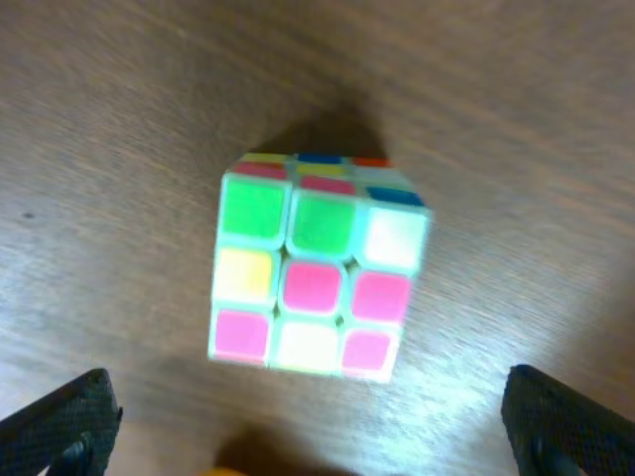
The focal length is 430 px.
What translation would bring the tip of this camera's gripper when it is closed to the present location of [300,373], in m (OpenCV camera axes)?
(-0.006, 0.029, 0.106)

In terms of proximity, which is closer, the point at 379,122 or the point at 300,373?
the point at 379,122

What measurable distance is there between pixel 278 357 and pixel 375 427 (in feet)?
0.35

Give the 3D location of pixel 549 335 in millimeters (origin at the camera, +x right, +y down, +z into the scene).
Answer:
(104, 44, 192)

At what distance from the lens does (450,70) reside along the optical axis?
0.509 ft

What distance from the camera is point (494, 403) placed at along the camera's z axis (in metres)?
0.20

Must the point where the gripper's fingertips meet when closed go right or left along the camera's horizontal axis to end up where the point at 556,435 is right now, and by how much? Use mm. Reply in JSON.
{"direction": "right", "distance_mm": 44}

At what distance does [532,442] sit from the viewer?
0.277 feet

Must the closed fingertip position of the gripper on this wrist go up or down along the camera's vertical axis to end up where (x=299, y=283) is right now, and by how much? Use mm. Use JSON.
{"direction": "up", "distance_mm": 21}

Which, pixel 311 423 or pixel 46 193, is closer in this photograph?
pixel 46 193

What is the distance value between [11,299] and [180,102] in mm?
120

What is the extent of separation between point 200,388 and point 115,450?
63 millimetres

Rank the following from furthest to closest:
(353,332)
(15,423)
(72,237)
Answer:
(72,237)
(353,332)
(15,423)

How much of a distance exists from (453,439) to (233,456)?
11.1 cm

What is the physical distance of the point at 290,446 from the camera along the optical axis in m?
0.22

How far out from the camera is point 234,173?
4.49 inches

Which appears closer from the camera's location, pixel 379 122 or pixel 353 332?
pixel 353 332

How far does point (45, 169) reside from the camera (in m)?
0.17

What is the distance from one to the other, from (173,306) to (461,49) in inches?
6.10

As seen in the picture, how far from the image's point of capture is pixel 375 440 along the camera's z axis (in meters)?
0.21

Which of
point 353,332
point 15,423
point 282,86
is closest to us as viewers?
point 15,423

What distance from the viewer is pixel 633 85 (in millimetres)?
156

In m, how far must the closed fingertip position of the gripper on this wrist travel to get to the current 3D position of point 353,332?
0.04

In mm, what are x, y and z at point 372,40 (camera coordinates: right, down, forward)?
(19, -70, 152)

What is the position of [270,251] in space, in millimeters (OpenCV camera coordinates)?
(-13, 4, 118)

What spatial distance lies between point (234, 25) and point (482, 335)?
162 mm

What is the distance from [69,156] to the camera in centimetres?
16.8
